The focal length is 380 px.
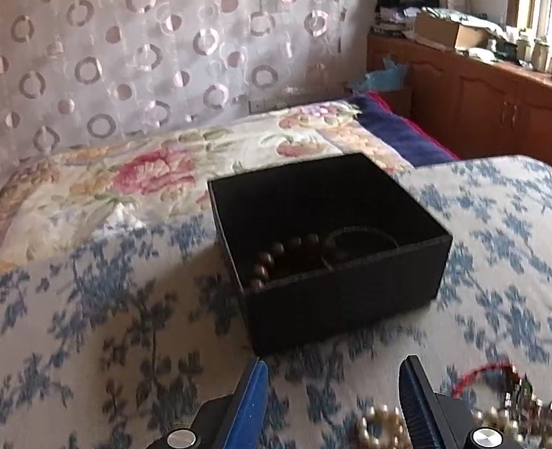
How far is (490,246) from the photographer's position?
0.280 meters

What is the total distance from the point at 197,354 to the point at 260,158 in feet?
3.118

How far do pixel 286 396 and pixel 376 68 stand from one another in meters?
2.240

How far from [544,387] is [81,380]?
29.3 centimetres

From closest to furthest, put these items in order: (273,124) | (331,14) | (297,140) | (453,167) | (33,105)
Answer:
(453,167), (297,140), (273,124), (33,105), (331,14)

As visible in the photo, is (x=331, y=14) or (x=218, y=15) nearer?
(x=218, y=15)

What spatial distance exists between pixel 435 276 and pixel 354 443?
0.114 m

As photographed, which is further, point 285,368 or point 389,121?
point 389,121

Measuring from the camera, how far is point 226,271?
28.3 centimetres

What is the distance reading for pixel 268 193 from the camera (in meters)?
0.296

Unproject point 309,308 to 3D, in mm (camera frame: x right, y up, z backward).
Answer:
(18, -45, -200)

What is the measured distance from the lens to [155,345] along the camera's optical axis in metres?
0.230

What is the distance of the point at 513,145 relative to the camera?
1.319 meters

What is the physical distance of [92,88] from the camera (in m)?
1.762

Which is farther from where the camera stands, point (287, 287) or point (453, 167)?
point (453, 167)

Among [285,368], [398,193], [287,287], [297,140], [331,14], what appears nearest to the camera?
[287,287]

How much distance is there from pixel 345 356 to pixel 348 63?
87.85 inches

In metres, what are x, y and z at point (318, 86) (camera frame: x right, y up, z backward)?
(0.230, 0.827, -2.153)

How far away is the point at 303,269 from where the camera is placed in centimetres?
27.2

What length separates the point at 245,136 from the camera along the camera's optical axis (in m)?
1.277

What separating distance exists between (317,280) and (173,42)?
1.979 m

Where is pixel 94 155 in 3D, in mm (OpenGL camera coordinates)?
(-664, 263, -1255)

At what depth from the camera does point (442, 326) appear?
0.723 ft
